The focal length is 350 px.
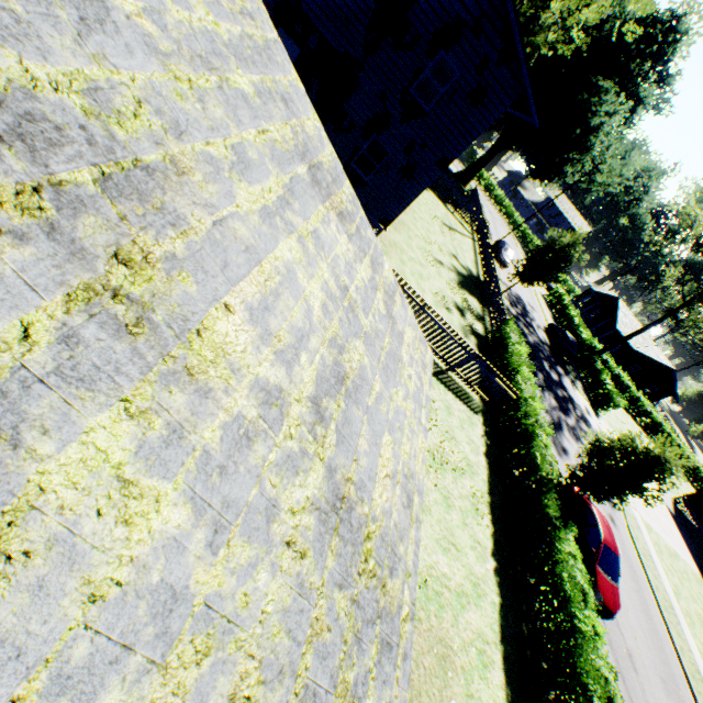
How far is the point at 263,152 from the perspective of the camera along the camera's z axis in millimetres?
2629

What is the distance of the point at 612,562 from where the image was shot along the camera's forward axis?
13633 millimetres

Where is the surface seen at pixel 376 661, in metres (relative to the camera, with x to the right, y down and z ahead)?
(0.15, 1.91, 2.16)

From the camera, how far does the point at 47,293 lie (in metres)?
1.18

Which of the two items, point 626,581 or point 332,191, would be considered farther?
point 626,581

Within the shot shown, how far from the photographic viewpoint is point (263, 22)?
3252 millimetres

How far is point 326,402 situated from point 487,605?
423 inches

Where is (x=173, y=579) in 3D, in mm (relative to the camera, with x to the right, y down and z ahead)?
(-649, 828, 1277)

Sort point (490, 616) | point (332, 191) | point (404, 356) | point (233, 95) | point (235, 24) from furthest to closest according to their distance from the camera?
point (490, 616), point (404, 356), point (332, 191), point (235, 24), point (233, 95)

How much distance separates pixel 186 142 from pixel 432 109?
14847 millimetres

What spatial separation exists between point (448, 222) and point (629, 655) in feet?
99.9

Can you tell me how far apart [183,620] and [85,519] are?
530 mm

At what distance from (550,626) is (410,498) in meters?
11.6

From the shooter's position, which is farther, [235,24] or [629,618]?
[629,618]

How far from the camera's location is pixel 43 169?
1.27 metres

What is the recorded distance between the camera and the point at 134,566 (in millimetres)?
1184

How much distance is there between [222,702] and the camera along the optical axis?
1.31 meters

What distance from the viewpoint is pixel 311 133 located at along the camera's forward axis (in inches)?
139

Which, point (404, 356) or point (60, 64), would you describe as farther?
point (404, 356)

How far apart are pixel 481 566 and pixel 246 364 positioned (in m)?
11.6

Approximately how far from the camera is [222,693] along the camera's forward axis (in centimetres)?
132

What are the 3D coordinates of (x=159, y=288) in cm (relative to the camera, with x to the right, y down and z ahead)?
(-85, -28, 156)

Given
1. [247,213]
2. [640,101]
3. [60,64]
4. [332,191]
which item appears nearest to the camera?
[60,64]
